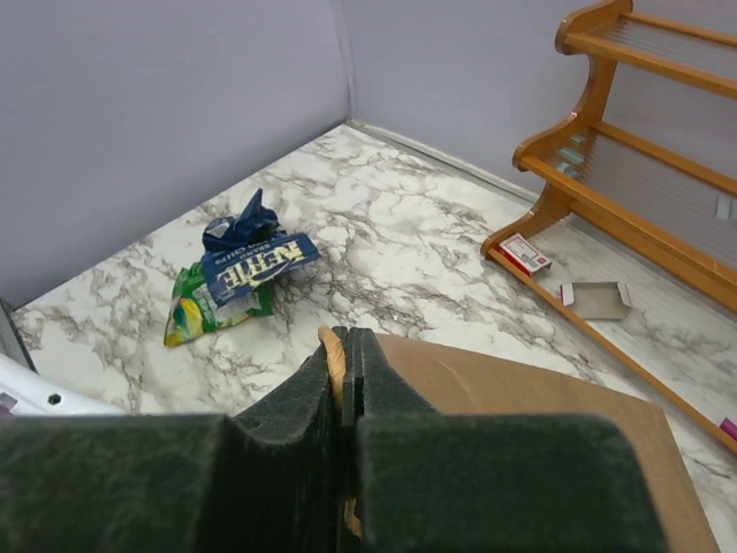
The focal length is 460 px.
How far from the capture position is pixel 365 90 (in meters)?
0.939

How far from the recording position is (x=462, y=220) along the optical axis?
732mm

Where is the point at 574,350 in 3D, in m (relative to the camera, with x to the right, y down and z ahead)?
(0.247, 0.088, 0.548)

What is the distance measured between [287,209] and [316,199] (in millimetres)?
54

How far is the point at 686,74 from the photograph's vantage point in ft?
1.302

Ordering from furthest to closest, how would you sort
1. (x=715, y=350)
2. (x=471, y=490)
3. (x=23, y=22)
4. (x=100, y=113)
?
(x=100, y=113) → (x=23, y=22) → (x=715, y=350) → (x=471, y=490)

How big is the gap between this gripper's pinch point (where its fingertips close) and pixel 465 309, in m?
0.482

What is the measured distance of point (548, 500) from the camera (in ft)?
0.100

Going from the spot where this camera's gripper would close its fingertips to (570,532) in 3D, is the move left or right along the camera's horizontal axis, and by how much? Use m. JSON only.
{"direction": "right", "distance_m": 0.020}

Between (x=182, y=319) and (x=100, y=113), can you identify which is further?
(x=100, y=113)

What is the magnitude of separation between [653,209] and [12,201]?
0.891 meters

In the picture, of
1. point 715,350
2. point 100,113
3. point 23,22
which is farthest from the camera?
point 100,113

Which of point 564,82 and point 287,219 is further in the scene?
point 287,219

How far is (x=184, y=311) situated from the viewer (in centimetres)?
62.0

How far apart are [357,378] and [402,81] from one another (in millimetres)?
848

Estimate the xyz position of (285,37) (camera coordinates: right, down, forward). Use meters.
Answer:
(-0.158, -0.446, 0.832)

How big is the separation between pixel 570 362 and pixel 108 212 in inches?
29.87

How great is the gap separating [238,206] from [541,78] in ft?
1.771

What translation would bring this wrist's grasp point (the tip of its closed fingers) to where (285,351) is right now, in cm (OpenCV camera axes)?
(-10.6, 7.8, 44.8)

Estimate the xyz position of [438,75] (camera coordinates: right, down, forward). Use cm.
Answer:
(11.6, -34.9, 77.5)

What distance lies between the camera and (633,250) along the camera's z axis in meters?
0.640

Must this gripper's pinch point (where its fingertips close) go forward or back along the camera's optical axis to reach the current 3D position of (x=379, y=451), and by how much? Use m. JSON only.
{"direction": "back", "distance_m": 0.116}

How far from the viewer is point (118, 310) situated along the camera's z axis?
26.95 inches

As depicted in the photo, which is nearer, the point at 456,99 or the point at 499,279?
the point at 499,279

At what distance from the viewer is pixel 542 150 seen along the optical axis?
0.563m

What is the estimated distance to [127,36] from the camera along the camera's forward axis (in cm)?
66.6

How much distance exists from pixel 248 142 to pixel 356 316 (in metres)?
0.469
